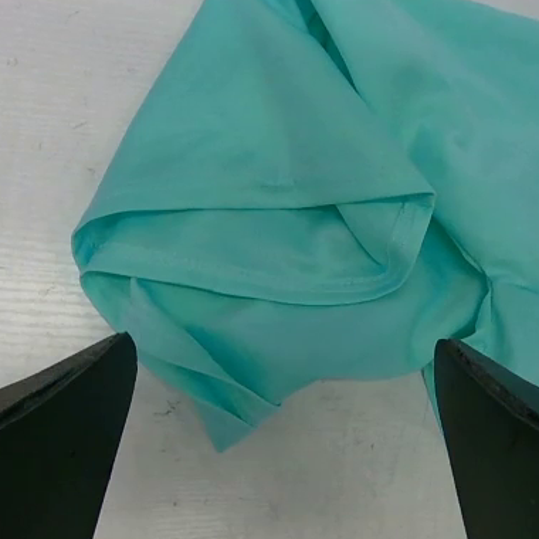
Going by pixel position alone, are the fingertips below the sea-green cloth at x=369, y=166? yes
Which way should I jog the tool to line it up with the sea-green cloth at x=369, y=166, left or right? right
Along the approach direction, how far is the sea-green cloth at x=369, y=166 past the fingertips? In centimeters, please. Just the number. 14.8
